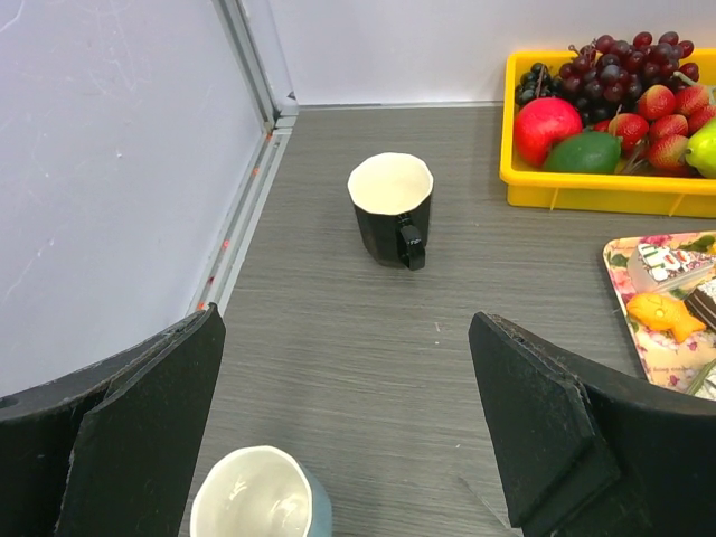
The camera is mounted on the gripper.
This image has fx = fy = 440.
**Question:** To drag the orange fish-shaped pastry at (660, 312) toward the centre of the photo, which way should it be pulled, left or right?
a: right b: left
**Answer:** b

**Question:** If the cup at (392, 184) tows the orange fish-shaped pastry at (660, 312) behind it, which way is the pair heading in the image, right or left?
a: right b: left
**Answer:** b

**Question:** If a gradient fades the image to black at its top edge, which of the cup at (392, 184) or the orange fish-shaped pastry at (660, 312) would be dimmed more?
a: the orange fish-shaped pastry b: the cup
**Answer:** b

